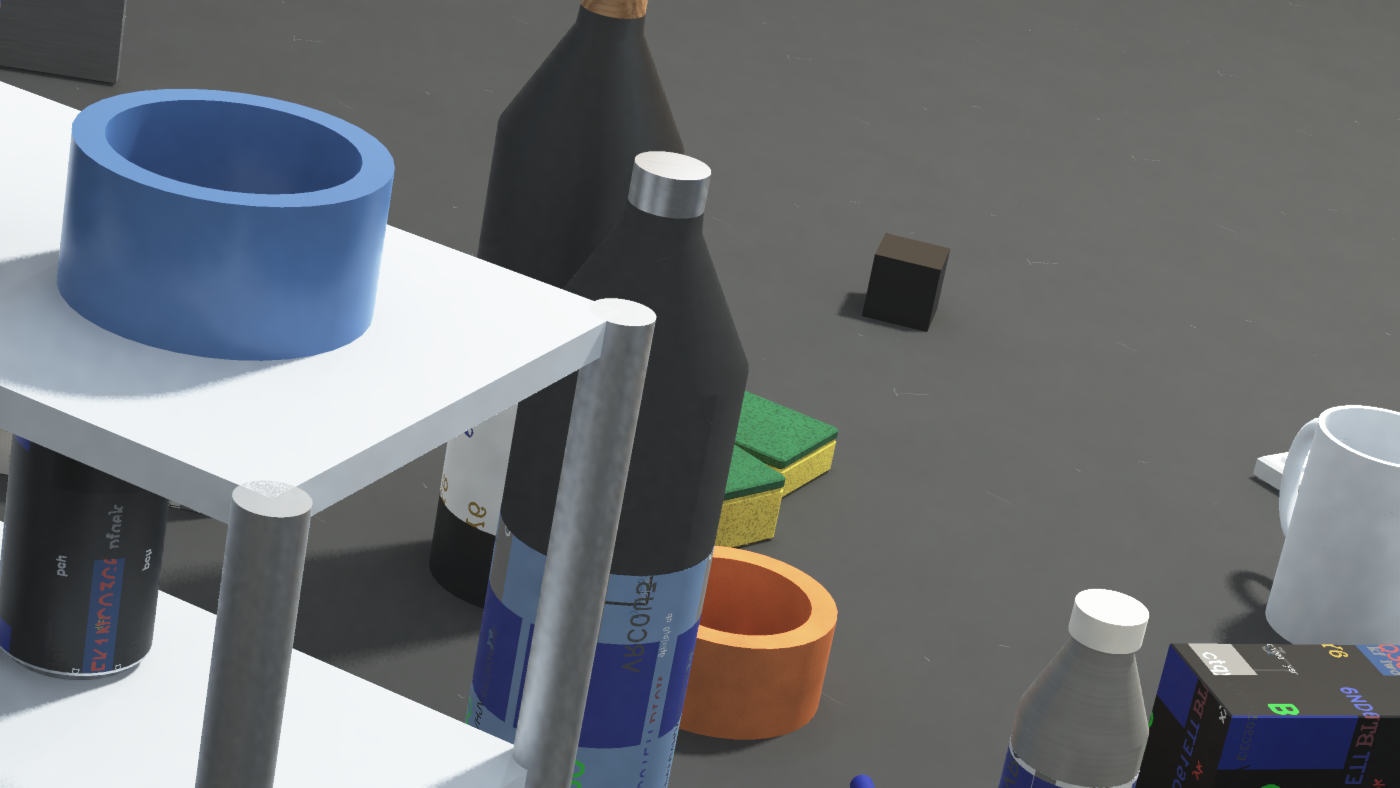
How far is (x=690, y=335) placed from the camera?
121.9 cm

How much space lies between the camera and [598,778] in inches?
50.45

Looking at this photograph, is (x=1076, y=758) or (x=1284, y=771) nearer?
(x=1076, y=758)

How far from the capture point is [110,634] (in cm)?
104.9

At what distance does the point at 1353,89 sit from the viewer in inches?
103.25

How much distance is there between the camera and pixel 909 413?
6.031 ft

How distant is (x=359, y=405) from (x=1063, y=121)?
5.129ft

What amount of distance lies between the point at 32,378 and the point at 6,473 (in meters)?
0.71

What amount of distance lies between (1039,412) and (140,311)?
3.381 feet

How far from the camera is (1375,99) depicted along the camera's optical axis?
260.7 centimetres

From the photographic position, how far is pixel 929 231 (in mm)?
2127

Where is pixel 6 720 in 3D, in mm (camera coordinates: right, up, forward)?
(-225, -106, 1025)

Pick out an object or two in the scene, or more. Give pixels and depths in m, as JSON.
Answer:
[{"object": "mug", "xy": [1340, 532], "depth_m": 1.616}]

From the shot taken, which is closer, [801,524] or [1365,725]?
[1365,725]

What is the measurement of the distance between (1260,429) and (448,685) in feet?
2.14

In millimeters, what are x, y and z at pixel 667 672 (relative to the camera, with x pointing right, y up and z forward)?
(-13, -112, 1277)

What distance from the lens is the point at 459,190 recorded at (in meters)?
2.04

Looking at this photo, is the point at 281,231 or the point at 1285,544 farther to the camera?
the point at 1285,544
